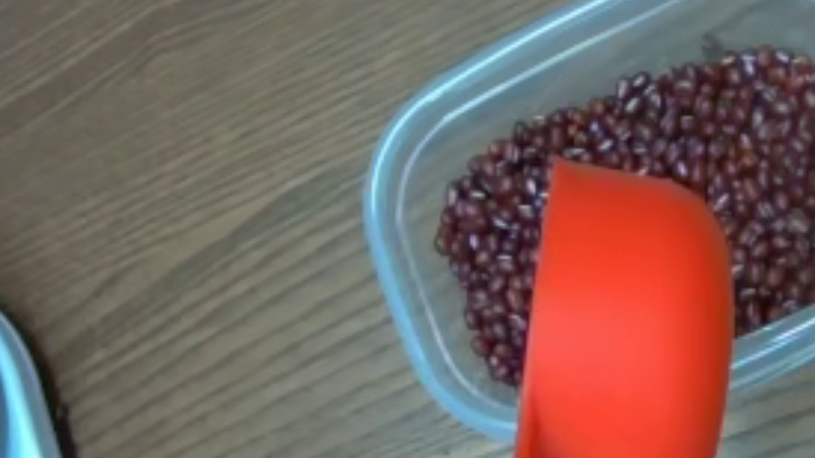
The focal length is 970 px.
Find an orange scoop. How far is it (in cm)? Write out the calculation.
Pixel: (632, 319)
Opposite edges: (522, 408), (716, 434)
Size in the image = sqrt((716 - 522)**2 + (434 - 408)**2) = 196 px
Actual size ~ 2.6 cm
Distance from the camera = focal length * actual size / size in the image = 970 * 2.6 / 196 = 12.9 cm
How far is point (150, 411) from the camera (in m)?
0.39
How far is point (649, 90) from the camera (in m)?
0.31
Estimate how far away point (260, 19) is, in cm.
39.5
